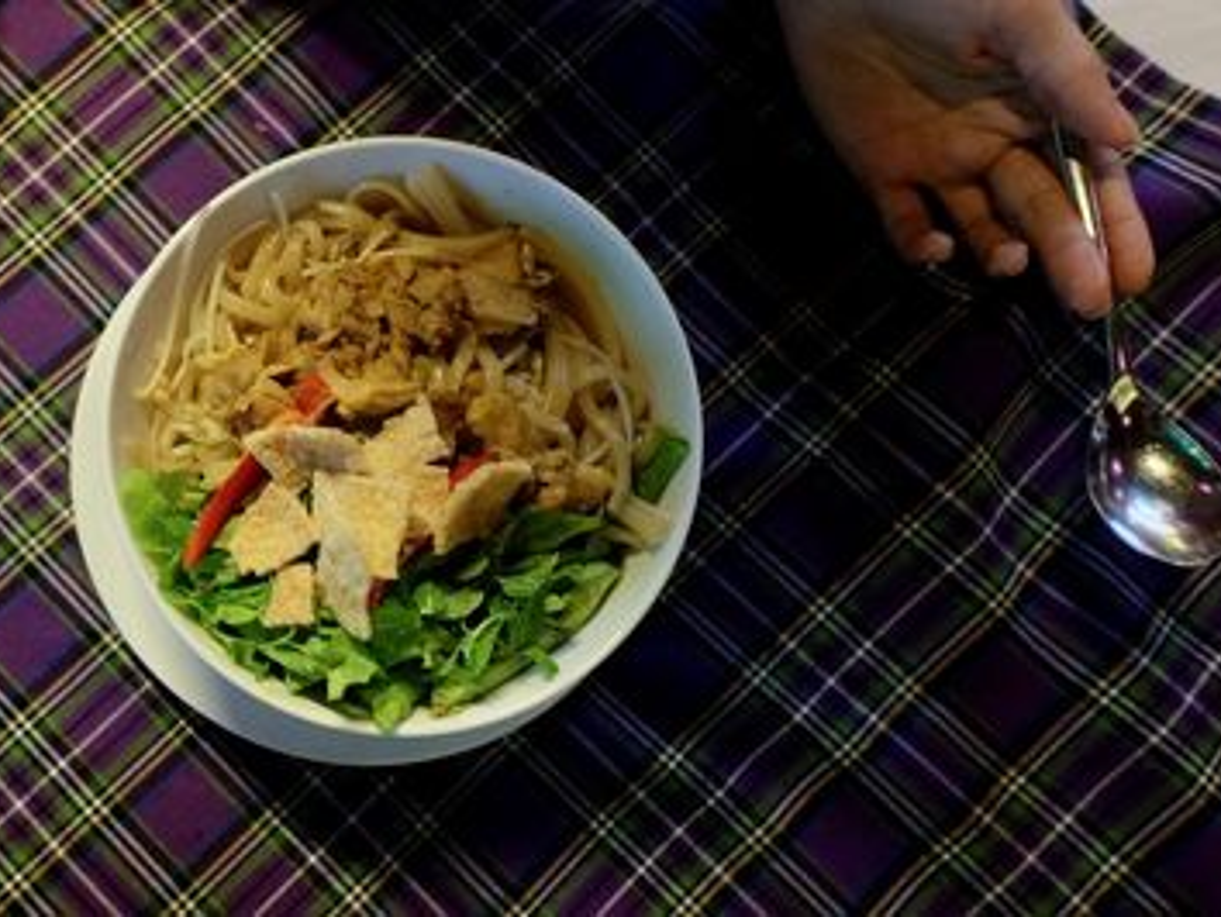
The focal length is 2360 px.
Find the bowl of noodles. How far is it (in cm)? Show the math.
Position in the image: (384, 449)
Edge pixels: (156, 670), (612, 229)
Span in pixels = sqrt((612 - 156)^2 + (670 - 229)^2) = 634 px
True span ≈ 17.6 cm
Depth = focal length * true span / span in pixels = 2360 * 17.6 / 634 = 65.5 cm
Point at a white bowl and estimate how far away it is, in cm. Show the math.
Position in the image: (125, 429)
Edge pixels: (153, 670), (601, 215)
Span in pixels = sqrt((601 - 153)^2 + (670 - 215)^2) = 639 px
True span ≈ 18.0 cm
Depth = focal length * true span / span in pixels = 2360 * 18.0 / 639 = 66.5 cm
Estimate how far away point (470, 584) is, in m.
0.653
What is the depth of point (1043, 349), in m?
0.725
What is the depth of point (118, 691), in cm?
68.8
